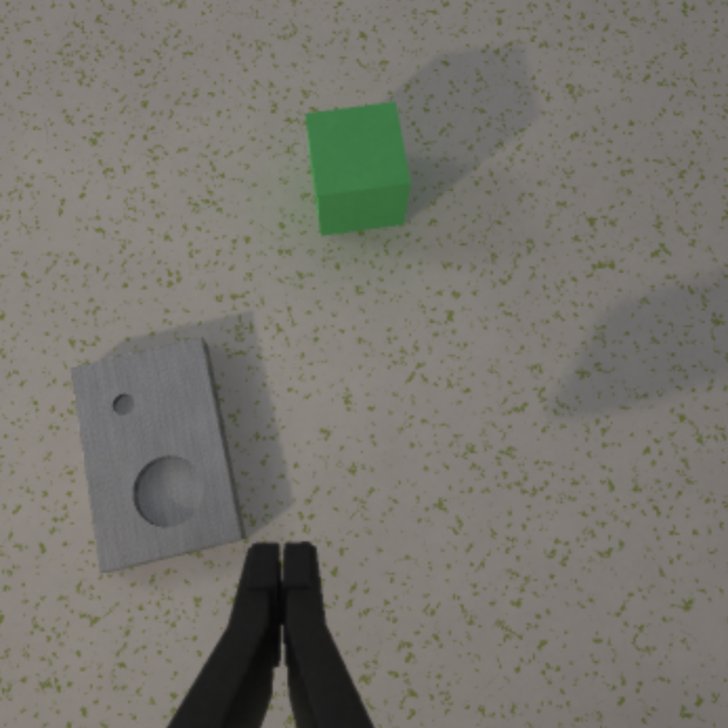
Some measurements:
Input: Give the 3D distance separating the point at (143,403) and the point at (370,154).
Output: About 11.5 centimeters
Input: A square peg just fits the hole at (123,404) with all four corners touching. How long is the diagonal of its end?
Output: About 0.7 centimeters
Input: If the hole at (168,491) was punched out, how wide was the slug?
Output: About 2.3 centimeters
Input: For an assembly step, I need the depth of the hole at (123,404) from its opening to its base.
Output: About 0.3 centimeters
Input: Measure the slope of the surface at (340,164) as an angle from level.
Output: About 0°
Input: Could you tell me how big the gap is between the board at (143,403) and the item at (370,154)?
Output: About 5.9 centimeters
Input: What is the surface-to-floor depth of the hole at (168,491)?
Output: About 0.6 centimeters
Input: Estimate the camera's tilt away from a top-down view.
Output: About 15°
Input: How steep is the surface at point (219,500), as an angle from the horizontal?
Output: About 0°
